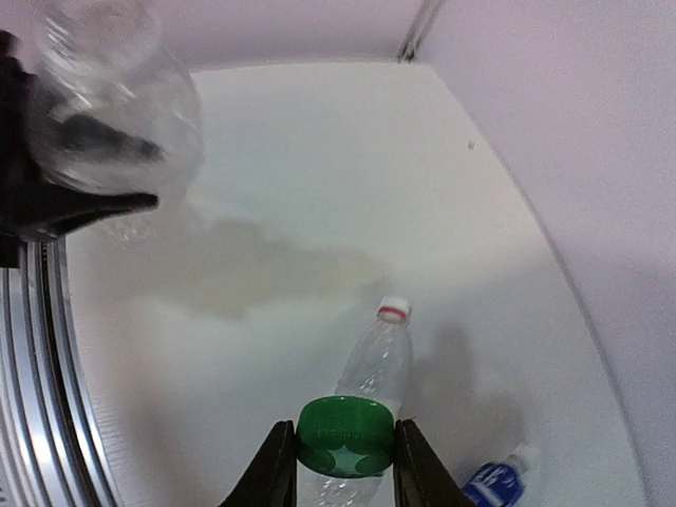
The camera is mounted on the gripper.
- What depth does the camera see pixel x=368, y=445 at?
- 8.7 centimeters.
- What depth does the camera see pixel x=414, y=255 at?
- 46.6 centimeters.
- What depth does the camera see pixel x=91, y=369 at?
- 29.7 centimeters.
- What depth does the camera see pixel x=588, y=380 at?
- 46.0 centimeters.
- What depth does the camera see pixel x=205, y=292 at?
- 37.0 centimeters.
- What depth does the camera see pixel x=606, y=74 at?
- 37.7 centimeters.
